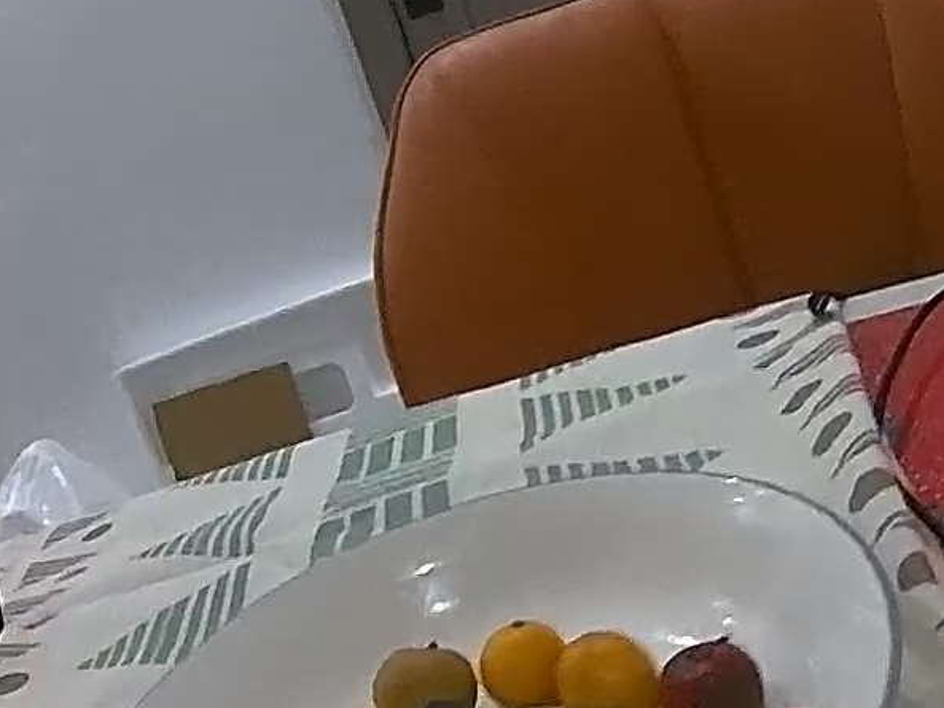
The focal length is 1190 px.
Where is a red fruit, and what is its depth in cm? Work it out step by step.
Position in the image: (713, 683)
Endpoints: (659, 695), (760, 672)
Size in pixels = √((760 − 659)² + (695 − 672)²) = 104 px
Actual size ≈ 2.5 cm
Depth = focal length × actual size / size in pixels = 1190 × 2.5 / 104 = 28.6 cm
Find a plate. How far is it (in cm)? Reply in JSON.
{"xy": [790, 576], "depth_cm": 29.2}
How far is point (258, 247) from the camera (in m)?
1.753
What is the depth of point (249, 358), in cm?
177.9
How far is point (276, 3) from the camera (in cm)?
161.4
